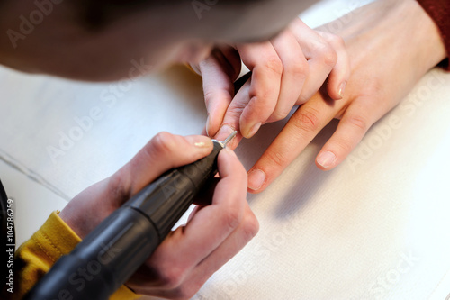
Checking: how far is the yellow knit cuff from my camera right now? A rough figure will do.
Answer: From the viewpoint of this photo, the yellow knit cuff is 430 mm away.
